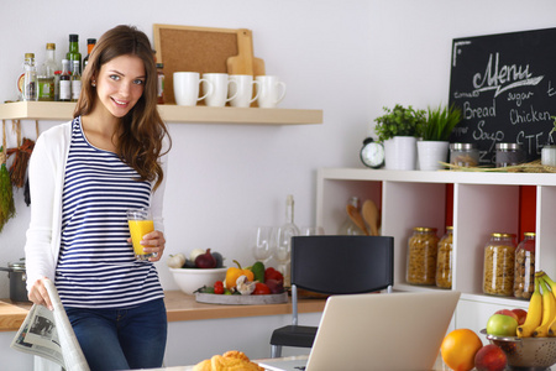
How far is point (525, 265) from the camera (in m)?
3.12
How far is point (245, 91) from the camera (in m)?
3.53
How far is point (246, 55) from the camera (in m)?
3.73
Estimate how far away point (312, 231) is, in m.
3.74
